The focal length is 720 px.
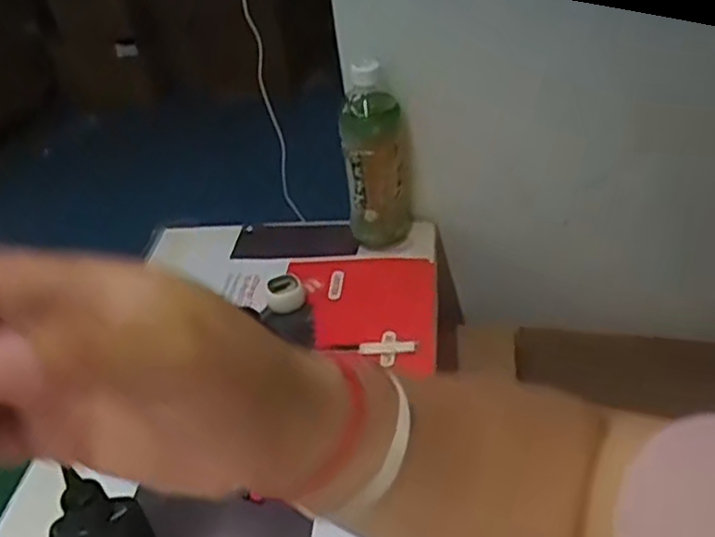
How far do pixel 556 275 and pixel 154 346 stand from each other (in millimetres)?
668

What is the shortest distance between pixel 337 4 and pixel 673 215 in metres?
0.38

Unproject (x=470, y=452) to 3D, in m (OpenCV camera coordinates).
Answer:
(0.055, 0.089, 0.348)

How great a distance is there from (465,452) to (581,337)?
0.52 meters

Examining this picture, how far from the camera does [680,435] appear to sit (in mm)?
309

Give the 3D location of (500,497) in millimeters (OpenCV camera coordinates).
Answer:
(71, 114, 354)

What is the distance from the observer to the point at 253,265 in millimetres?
800

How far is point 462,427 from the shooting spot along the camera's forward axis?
1.129ft

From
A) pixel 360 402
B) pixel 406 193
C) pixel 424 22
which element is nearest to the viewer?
pixel 360 402

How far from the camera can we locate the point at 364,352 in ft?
2.20

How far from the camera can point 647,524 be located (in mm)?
315

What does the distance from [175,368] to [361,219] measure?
59.5 cm

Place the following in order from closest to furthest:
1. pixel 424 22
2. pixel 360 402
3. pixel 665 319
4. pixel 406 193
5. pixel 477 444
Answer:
1. pixel 360 402
2. pixel 477 444
3. pixel 424 22
4. pixel 406 193
5. pixel 665 319

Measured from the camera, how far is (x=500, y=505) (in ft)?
1.17

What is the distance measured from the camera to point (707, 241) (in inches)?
29.44

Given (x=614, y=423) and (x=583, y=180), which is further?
(x=583, y=180)

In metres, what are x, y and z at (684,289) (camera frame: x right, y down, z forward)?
(0.388, 0.025, 0.848)

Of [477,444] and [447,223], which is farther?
[447,223]

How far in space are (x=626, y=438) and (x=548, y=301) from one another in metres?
0.52

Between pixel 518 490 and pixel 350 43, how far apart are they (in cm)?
51.8

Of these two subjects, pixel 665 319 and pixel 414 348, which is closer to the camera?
pixel 414 348

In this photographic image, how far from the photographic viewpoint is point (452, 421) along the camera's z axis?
344mm

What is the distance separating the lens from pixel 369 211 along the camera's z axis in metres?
0.77
